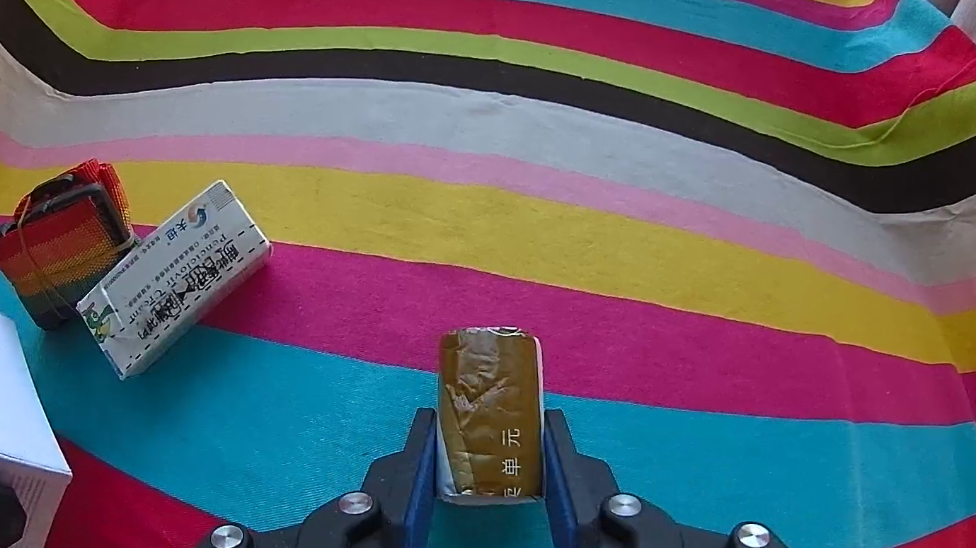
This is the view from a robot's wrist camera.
If an object at the centre and the medicine box at pixel x=176, y=286 were listed from left to right, would the medicine box at pixel x=176, y=286 be listed after or before the centre object? Format: JSON -> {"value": "before"}
If the arm reached for the image centre instead of the medicine box at pixel x=176, y=286, which way would it need to shift to reach the medicine box at pixel x=176, y=286, right or left? Format: JSON -> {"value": "left"}
